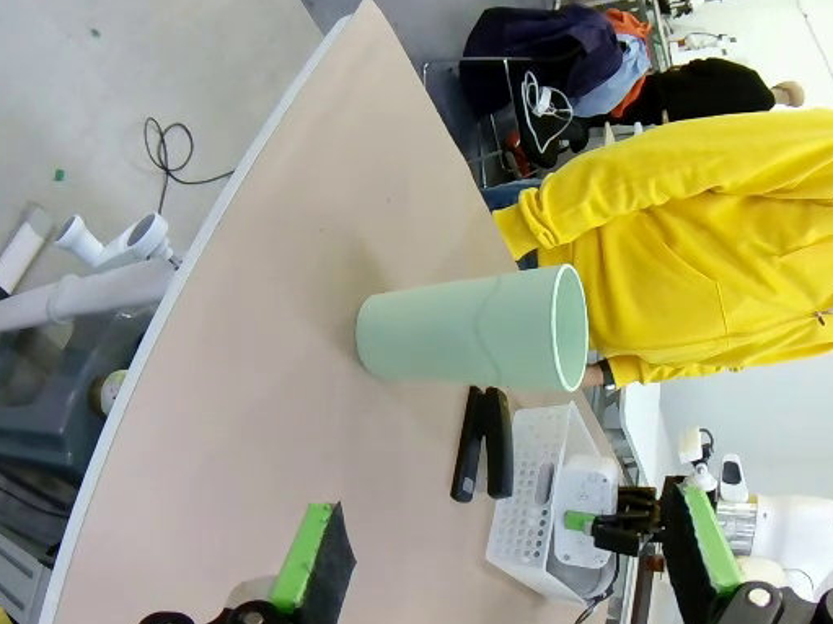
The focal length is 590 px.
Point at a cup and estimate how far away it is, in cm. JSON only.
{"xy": [504, 329], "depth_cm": 37.9}
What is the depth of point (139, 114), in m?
1.10
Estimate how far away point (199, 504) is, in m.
0.30
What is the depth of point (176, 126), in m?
1.20
